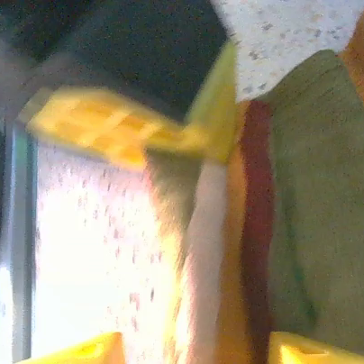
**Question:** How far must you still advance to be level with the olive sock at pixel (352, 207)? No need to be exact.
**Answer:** 30 mm.

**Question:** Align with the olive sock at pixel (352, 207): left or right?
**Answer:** Right.

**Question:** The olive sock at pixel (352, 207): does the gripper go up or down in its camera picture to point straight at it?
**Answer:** Up.

